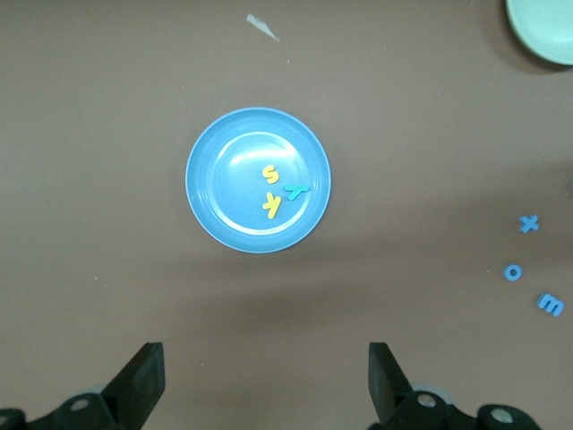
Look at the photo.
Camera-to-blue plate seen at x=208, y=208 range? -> The camera is 19.1 inches from the blue plate seen at x=208, y=208.
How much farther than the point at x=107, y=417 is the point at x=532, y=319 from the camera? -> Around 17.1 inches deeper.
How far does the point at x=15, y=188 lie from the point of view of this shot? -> Close to 19.2 inches.
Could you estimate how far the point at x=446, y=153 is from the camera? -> 19.7 inches.
